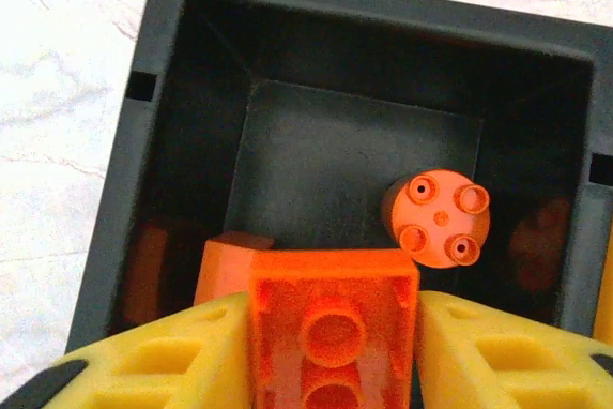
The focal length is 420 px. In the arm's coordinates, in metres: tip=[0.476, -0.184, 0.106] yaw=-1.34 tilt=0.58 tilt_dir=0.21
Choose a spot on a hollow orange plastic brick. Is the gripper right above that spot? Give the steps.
Hollow orange plastic brick: pixel (333, 312)
Where the gripper would land: (336, 314)
Gap right in the image: about -0.001 m
Gap up in the image: about 0.004 m
Image right, in the arm's axes = (cos(yaw), sin(yaw)) = (cos(-1.34), sin(-1.34)) = (0.229, -0.973)
Image up, in the arm's axes = (-sin(yaw), cos(yaw)) = (0.973, 0.229)
Move = gap right * image right + gap up * image up = -0.001 * (0.229, -0.973) + 0.004 * (0.973, 0.229) = (0.004, 0.002) m
Goal = tip + move = (0.476, -0.184) + (0.004, 0.002) = (0.480, -0.182) m
Distance to move = sqrt(0.004^2 + 0.002^2) = 0.004 m
Lined up (within 0.02 m)? 0.004 < 0.02, so yes
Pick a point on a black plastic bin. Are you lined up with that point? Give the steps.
Black plastic bin: pixel (286, 94)
Where the gripper would land: (336, 314)
Gap right in the image: about -0.019 m
Gap up in the image: about 0.070 m
Image right, in the arm's axes = (cos(yaw), sin(yaw)) = (cos(-1.34), sin(-1.34)) = (0.229, -0.973)
Image up, in the arm's axes = (-sin(yaw), cos(yaw)) = (0.973, 0.229)
Move = gap right * image right + gap up * image up = -0.019 * (0.229, -0.973) + 0.070 * (0.973, 0.229) = (0.064, 0.035) m
Goal = tip + move = (0.476, -0.184) + (0.064, 0.035) = (0.540, -0.149) m
Distance to move = sqrt(0.064^2 + 0.035^2) = 0.073 m
Lined up (within 0.02 m)? 0.073 >= 0.02, so no
